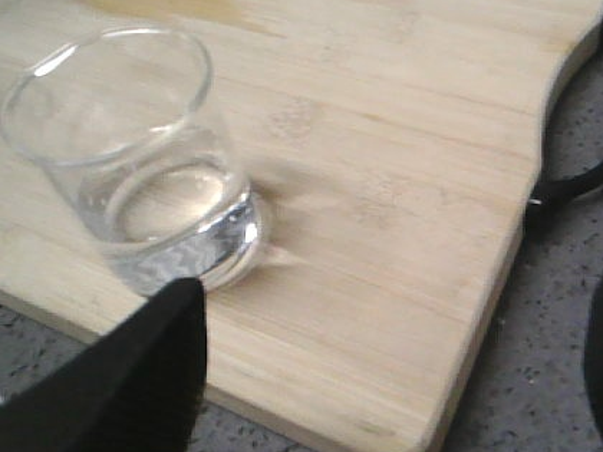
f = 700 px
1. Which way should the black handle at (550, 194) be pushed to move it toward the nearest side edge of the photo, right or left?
right
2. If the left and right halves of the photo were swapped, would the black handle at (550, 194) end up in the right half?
no
